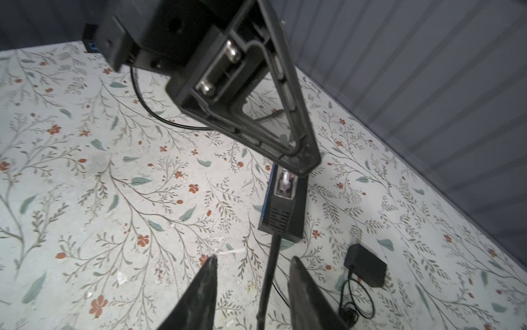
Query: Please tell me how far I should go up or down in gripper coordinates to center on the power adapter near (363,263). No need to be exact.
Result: Move the gripper 6 inches down.
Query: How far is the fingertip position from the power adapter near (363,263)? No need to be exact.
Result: The power adapter near (363,263) is 10 inches away.
